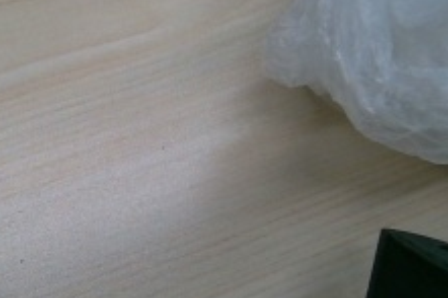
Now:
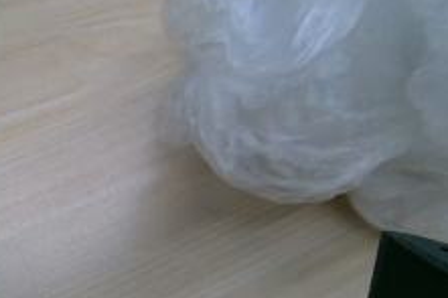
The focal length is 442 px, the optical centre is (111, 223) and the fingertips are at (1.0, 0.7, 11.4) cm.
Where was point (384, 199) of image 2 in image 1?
out of view
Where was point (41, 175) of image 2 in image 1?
[106, 124]
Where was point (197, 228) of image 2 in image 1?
[299, 198]
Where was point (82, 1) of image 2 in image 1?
out of view
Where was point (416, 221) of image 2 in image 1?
out of view
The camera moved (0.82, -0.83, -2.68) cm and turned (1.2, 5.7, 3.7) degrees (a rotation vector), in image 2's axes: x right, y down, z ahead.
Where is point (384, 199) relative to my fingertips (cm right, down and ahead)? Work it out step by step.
Match in image 1: out of view, so can't triangulate
Depth by eye ≈ 13.2 cm
Right of the camera = (x - centre x) · depth / focal length = (384 - 111) · 13.2 / 442 = 8.2 cm
Down from the camera = (y - centre y) · depth / focal length = (199 - 223) · 13.2 / 442 = -0.7 cm
Offset = (right, down, depth) - fingertips = (8.2, -0.7, 13.2) - (1.0, 0.7, 11.4) = (7.2, -1.4, 1.8) cm
Between the fingers? no
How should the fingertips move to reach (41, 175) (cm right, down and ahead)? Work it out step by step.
Match in image 1: (106, 124)
Lens distortion: small
With the camera's turn undone = (106, 124) rotated by (-1.2, -5.7, -3.7) degrees = (56, 135)
Shift in y = 135 - 175 = -40 px
Pixels from centre = 135 - 223 = -88 px
Depth = (focal length · move down - pixels from centre · move ahead) / shift = (442 · (-0.83) - (-88) · (-2.68)) / (-40) = (-366.86 - 235.84) / (-40) = -602.7 / (-40) = 15.1 cm
Right of the camera = (x - centre x) · depth / focal length = (41 - 111) · 15.1 / 442 = -2.4 cm
Down from the camera = (y - centre y) · depth / focal length = (175 - 223) · 15.1 / 442 = -1.6 cm
Offset = (right, down, depth) - fingertips = (-2.4, -1.6, 15.1) - (1.0, 0.7, 11.4) = (-3.4, -2.3, 3.7) cm
Between the fingers? no
